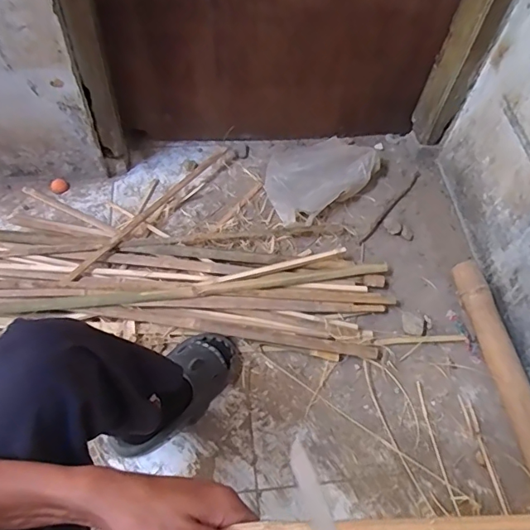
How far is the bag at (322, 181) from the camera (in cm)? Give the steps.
Edge pixels: (274, 208), (374, 148)
Actual size ≈ 31.1 cm
Size in pixels = √((374 − 274)² + (208 − 148)²) = 117 px
Focal length ≈ 480 px
Distance = focal length × actual size / size in pixels = 480 × 31.1 / 117 = 127.6 cm
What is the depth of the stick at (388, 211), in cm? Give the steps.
Edge pixels: (420, 173), (359, 245)
Actual size ≈ 25.1 cm
Size in pixels = √((420 − 359)² + (245 − 173)²) = 94 px
Distance = focal length × actual size / size in pixels = 480 × 25.1 / 94 = 128.2 cm
